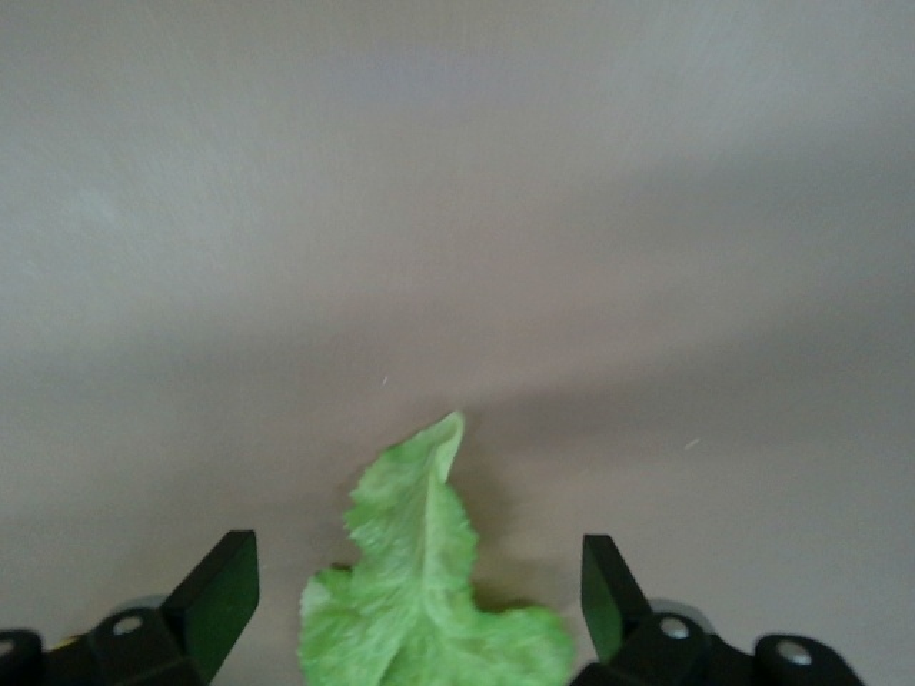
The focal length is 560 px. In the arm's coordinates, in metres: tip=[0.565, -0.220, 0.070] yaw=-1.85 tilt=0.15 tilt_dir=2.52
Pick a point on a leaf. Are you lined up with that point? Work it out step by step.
Leaf: pixel (395, 620)
Going straight down, the gripper lands at: (440, 453)
Gap right in the image: about -0.022 m
Gap up in the image: about -0.079 m
Image right, in the arm's axes = (cos(yaw), sin(yaw)) = (cos(-1.85), sin(-1.85)) = (-0.276, -0.961)
Image up, in the arm's axes = (-sin(yaw), cos(yaw)) = (0.961, -0.276)
Move = gap right * image right + gap up * image up = -0.022 * (-0.276, -0.961) + (-0.079) * (0.961, -0.276) = (-0.070, 0.043) m
Goal = tip + move = (0.565, -0.220) + (-0.070, 0.043) = (0.495, -0.177) m
Distance to move = sqrt((-0.070)^2 + 0.043^2) = 0.082 m
Lined up (within 0.02 m)? 0.082 >= 0.02, so no
